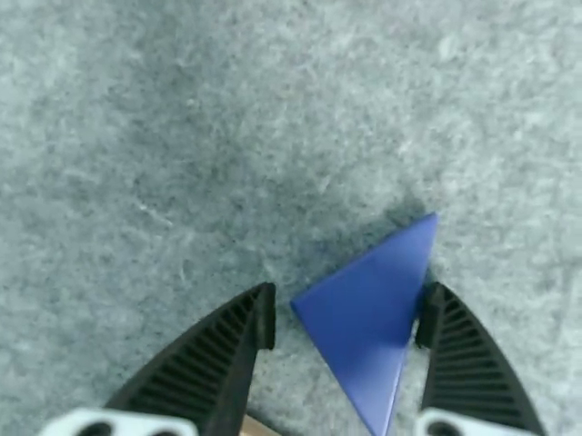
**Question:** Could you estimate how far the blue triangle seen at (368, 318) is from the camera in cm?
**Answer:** 11.2 cm

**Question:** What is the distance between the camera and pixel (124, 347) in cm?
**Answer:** 12.8 cm

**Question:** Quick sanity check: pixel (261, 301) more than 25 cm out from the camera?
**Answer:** no

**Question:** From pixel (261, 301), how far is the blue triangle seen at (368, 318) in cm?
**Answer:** 3.0 cm

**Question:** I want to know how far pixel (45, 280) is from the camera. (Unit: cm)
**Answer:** 13.0 cm

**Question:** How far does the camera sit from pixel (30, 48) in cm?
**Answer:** 12.9 cm

